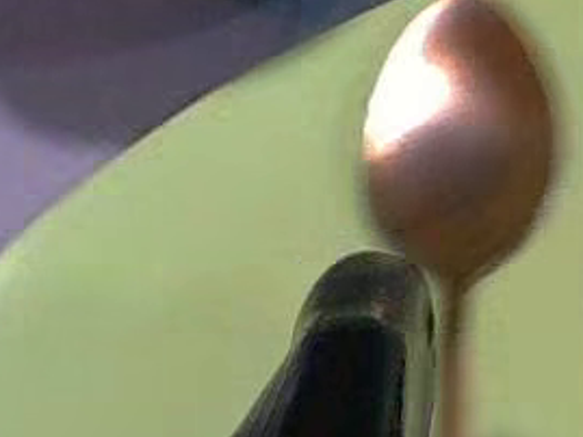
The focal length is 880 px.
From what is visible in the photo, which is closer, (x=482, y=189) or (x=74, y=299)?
(x=482, y=189)

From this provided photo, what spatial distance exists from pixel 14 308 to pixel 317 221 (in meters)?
0.066

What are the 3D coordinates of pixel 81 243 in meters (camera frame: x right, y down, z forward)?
(-0.043, 0.005, 0.193)

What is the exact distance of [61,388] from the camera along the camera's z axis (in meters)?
0.180

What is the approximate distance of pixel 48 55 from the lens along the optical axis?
0.835ft

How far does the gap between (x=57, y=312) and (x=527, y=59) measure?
0.107 m

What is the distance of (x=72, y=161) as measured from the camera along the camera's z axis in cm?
22.8

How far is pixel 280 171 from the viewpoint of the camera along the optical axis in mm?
182

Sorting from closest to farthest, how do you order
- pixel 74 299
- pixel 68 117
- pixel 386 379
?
pixel 386 379
pixel 74 299
pixel 68 117

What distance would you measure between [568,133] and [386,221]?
3.8 cm

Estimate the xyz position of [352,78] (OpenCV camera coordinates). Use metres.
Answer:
(0.013, -0.030, 0.188)

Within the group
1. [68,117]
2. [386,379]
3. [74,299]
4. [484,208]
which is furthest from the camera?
[68,117]

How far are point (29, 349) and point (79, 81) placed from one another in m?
0.084

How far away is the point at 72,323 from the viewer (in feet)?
0.609

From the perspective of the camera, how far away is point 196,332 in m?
0.175

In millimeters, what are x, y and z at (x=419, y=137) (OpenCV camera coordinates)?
(24, -15, 164)

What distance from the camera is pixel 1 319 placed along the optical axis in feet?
0.629

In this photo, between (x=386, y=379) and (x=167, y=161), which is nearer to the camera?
(x=386, y=379)

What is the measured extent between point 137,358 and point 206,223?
29mm

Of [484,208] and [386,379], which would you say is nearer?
[386,379]

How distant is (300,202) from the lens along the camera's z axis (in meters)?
0.177

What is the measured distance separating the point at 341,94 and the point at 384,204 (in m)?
0.032

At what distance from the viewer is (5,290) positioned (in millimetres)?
194
